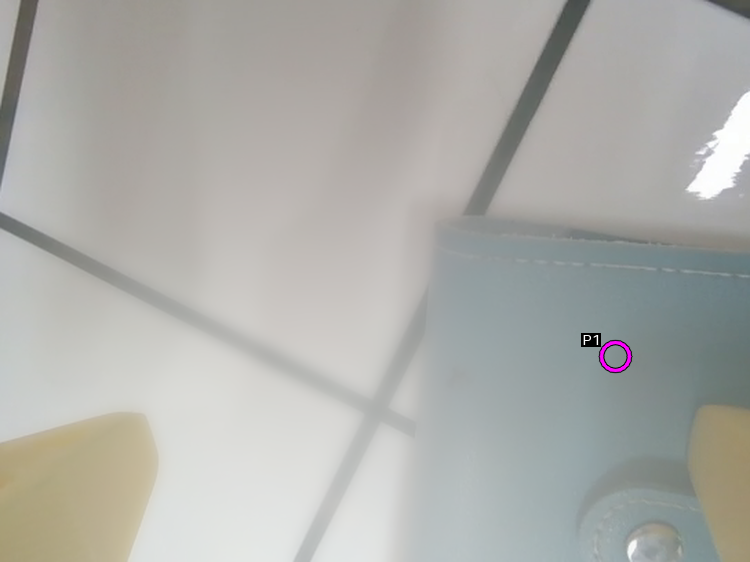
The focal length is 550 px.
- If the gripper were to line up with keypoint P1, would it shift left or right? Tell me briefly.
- Going by the photo, right.
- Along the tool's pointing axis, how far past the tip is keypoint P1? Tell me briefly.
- Approximately 5mm.
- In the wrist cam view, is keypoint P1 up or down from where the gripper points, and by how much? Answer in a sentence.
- Moving 14mm up aligns it.
